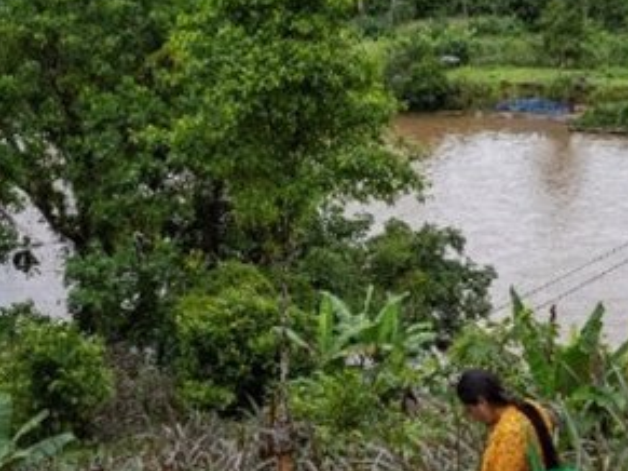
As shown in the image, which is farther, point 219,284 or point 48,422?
point 219,284

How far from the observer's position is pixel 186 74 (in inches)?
567

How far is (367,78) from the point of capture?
14465 millimetres

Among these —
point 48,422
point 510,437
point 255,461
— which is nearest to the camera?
point 510,437

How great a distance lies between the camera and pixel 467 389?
13.1 ft

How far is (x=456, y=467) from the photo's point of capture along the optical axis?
535cm

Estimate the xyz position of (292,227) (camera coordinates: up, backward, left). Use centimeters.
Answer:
(9, -1548, 28)

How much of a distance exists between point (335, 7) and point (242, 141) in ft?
6.37

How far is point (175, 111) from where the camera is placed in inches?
627

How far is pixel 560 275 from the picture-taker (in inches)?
907

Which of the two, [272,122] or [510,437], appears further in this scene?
[272,122]

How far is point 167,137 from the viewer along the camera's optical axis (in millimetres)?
14897

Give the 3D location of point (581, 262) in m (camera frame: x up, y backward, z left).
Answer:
(-0.56, -24.02, -5.48)

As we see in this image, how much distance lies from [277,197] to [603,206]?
16.3 metres

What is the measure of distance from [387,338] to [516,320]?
9.69 ft

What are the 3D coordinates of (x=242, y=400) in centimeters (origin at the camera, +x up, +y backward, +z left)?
(-199, -1407, 86)

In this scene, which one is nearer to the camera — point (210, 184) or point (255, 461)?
point (255, 461)

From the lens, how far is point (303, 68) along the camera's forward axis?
44.6 ft

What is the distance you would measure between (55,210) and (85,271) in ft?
7.64

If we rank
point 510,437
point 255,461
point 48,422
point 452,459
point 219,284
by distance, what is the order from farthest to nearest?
1. point 219,284
2. point 48,422
3. point 255,461
4. point 452,459
5. point 510,437

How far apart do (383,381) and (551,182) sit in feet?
78.4

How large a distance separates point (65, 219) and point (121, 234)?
1.37 meters

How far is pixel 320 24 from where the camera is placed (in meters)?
14.0
